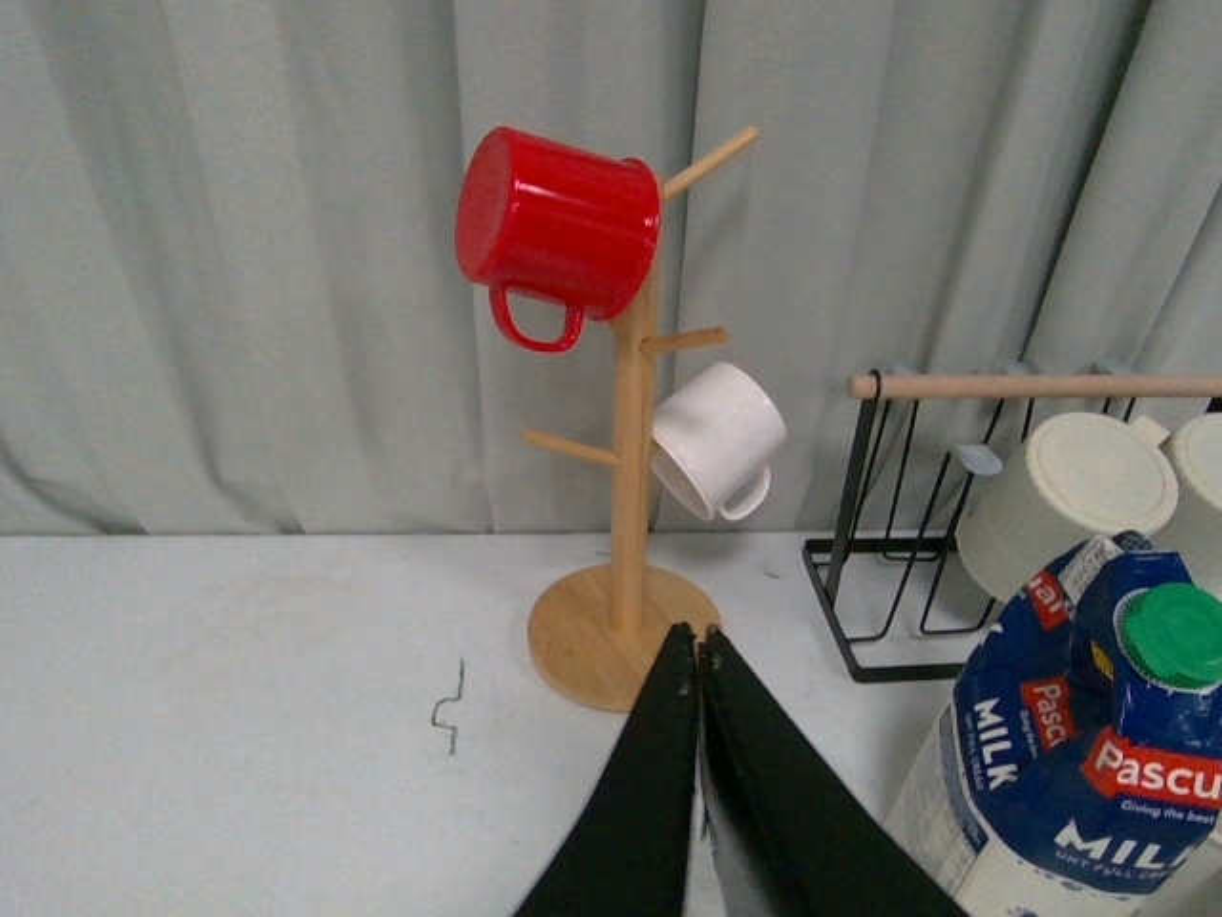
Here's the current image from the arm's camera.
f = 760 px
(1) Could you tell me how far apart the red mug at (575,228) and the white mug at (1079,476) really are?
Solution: 284 mm
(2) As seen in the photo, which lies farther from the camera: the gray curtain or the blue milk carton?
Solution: The gray curtain
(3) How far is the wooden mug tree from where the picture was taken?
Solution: 486 mm
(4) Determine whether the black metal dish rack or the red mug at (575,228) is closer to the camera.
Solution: The red mug
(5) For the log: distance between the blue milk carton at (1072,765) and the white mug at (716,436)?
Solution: 231 mm
